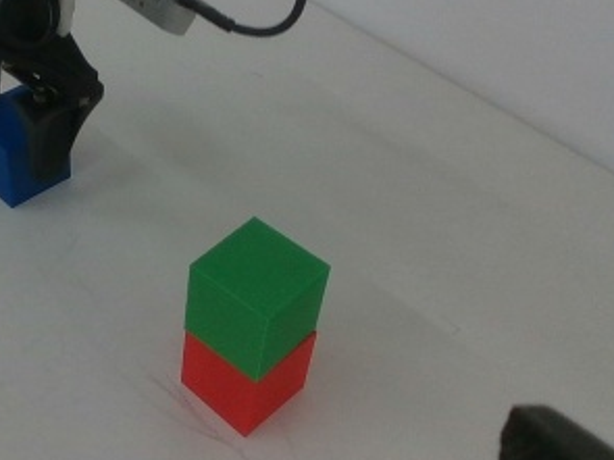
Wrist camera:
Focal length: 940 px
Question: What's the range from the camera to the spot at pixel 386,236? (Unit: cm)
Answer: roughly 64.7 centimetres

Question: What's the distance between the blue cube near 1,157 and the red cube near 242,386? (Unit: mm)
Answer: roughly 221 millimetres

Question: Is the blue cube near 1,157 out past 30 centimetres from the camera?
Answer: yes

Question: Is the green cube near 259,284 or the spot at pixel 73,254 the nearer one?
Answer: the green cube near 259,284

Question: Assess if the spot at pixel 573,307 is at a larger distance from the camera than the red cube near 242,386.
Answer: yes

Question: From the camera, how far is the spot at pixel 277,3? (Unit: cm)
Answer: roughly 82.3 centimetres

